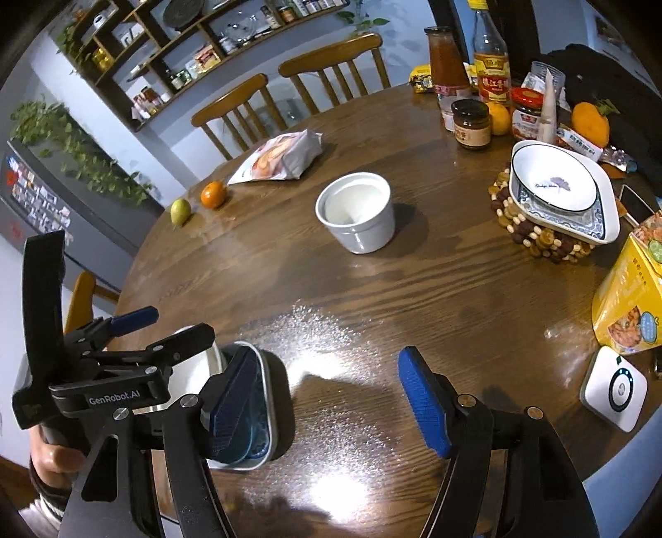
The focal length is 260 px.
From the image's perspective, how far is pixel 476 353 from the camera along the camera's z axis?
0.639 ft

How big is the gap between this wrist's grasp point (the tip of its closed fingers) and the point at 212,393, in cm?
6.5

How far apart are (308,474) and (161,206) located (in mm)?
1698

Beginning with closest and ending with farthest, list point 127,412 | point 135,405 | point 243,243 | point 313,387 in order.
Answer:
point 127,412, point 135,405, point 313,387, point 243,243

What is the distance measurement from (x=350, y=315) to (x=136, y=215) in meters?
1.505

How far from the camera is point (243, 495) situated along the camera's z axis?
20.2 cm

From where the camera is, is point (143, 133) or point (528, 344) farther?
point (143, 133)

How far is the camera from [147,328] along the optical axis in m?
0.416

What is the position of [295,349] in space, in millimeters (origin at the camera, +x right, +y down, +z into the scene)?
(-37, 72, 270)

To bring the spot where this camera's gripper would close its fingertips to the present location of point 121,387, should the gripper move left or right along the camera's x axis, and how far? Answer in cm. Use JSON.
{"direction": "left", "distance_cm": 10.3}

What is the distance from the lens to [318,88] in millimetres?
1082

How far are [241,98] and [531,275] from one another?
1.259 metres

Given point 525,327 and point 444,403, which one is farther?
point 525,327

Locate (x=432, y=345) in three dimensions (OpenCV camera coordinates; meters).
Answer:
(0.095, 0.057, 0.216)

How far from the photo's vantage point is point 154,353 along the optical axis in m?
0.117

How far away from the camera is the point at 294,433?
223mm

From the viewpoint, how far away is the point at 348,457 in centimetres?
19.4

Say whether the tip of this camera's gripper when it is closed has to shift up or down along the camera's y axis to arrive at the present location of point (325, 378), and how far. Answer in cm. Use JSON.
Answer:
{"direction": "down", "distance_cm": 5.8}

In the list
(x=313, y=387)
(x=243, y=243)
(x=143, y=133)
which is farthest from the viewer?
(x=143, y=133)

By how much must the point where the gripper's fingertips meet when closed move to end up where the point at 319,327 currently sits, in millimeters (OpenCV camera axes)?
(-11, 11, 143)

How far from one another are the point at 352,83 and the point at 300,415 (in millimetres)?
1219

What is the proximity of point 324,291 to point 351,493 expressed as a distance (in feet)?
0.711

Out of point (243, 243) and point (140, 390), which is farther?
point (243, 243)

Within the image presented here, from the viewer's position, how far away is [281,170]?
398 mm

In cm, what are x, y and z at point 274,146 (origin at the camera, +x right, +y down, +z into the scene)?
(-10.4, -26.2, 43.3)

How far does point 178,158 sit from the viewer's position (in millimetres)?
1249

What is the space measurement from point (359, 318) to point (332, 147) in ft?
1.138
